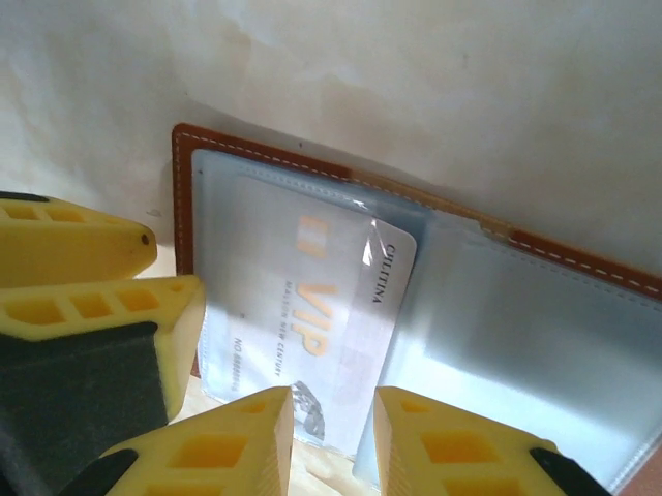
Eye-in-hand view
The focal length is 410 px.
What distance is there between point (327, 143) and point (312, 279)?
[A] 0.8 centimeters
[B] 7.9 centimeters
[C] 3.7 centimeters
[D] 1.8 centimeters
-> C
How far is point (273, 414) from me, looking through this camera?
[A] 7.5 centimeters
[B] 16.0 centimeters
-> A
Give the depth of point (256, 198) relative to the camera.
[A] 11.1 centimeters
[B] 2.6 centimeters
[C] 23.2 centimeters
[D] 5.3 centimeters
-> A
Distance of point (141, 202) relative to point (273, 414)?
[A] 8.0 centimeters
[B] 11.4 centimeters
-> B
